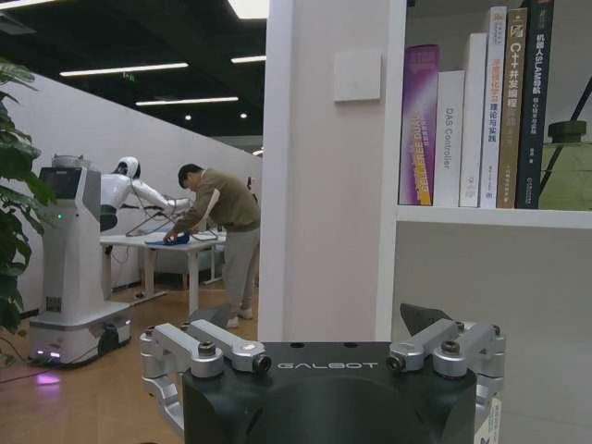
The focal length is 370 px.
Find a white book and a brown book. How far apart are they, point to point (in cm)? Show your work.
White book: pixel (450, 82), depth ≈ 45.2 cm
Brown book: pixel (516, 16), depth ≈ 42.2 cm
Offset across the image ≈ 9.3 cm
Depth offset = 45.2 - 42.2 = 3.0 cm
Distance = √(offset across the image² + depth offset²) = √(9.3² + 3.0²) = 9.8 cm
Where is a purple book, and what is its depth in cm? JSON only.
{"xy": [420, 74], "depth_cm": 46.1}
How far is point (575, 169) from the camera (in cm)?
46.6
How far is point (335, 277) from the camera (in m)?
0.697
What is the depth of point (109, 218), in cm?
257.0
